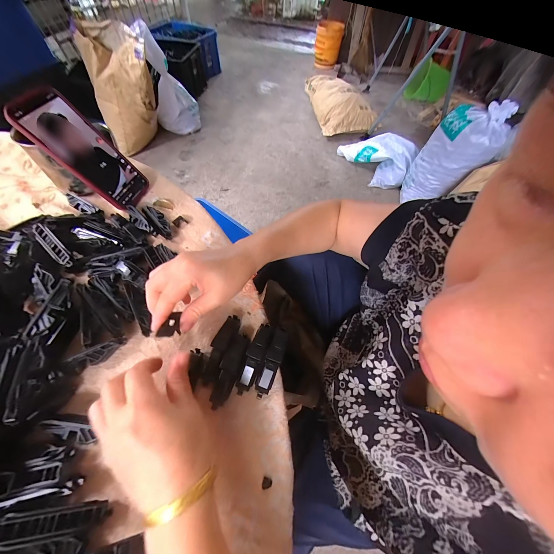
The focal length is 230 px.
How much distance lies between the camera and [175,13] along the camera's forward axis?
1.327 metres

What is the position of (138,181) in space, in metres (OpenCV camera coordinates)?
(-0.231, -0.160, 0.393)

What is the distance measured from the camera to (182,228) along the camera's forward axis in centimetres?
37.1

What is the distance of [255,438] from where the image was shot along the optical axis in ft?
0.793

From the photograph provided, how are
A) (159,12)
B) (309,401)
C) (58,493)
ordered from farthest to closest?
(159,12), (309,401), (58,493)

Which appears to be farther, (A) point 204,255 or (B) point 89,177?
(B) point 89,177

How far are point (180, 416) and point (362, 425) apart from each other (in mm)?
197

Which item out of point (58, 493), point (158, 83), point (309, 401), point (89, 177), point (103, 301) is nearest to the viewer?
point (58, 493)

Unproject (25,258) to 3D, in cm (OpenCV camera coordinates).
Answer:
(-31.9, -2.3, 29.8)

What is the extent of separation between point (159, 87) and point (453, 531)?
5.668 ft

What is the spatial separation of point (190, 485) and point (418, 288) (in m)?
0.295

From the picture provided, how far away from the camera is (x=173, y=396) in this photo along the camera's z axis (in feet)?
0.673

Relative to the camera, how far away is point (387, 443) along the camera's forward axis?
8.90 inches

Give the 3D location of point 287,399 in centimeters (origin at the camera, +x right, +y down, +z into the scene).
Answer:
(1.8, 22.5, 43.0)

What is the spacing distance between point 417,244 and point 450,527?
0.783 ft

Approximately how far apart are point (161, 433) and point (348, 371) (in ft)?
0.786

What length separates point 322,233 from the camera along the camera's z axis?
15.45 inches

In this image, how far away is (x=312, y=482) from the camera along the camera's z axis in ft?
1.333

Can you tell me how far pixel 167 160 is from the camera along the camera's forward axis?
1.469 m

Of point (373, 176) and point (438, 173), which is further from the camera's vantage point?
point (373, 176)

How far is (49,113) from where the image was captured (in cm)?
29.9

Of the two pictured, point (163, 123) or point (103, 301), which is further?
point (163, 123)

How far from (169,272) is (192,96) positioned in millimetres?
1465
